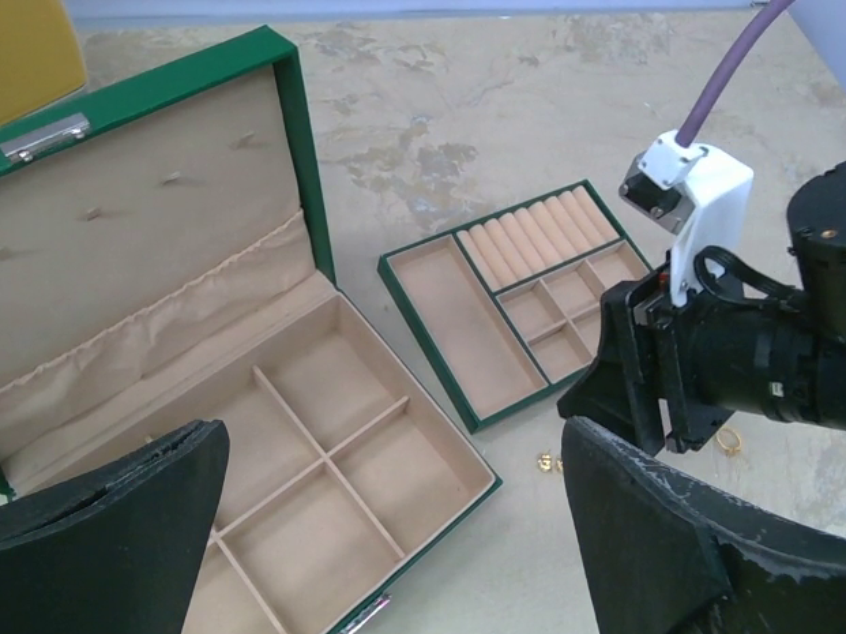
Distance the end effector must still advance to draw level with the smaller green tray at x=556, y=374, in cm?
Approx. 21.0 centimetres.

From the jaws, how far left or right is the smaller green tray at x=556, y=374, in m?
0.115 metres to the right.

